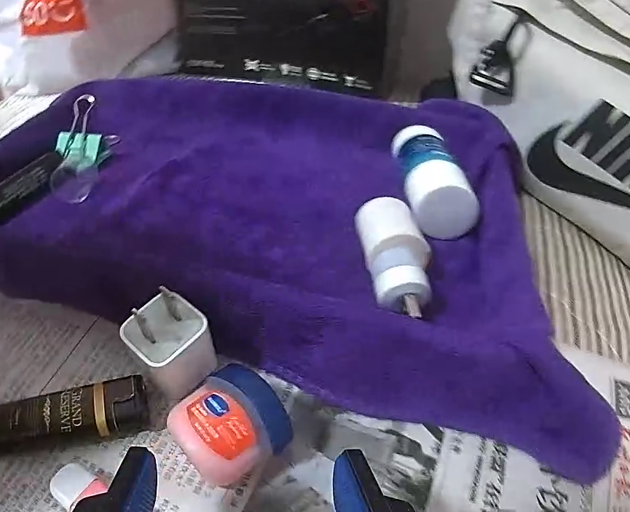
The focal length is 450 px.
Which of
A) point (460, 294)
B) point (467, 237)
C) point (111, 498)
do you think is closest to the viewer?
point (111, 498)

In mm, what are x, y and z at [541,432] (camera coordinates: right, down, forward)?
(88, 61, 144)

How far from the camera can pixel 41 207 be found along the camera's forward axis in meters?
0.246

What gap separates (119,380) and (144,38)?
387 mm

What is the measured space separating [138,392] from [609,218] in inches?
11.46

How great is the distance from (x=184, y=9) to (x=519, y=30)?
0.310 meters

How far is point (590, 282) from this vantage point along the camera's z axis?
24.0 cm

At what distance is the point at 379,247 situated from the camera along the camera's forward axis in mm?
197

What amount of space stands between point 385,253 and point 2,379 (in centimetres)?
17.9

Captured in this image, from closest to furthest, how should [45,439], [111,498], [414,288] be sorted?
[111,498] → [45,439] → [414,288]

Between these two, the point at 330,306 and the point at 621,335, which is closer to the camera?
the point at 330,306

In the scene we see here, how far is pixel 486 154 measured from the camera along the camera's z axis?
27.0 cm

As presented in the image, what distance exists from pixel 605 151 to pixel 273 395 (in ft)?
0.823

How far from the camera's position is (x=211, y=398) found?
0.140 metres

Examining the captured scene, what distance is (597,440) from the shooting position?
0.445ft

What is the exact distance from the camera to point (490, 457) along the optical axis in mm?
151

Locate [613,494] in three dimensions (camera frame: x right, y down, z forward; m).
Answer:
(0.129, 0.087, 0.136)

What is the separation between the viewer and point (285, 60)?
407 millimetres

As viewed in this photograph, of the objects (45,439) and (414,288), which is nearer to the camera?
(45,439)

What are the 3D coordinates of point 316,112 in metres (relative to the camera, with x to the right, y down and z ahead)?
(0.004, -0.104, 0.313)

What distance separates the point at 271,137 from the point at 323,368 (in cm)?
20.4

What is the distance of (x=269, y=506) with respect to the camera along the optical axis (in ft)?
0.428

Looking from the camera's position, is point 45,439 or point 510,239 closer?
point 45,439
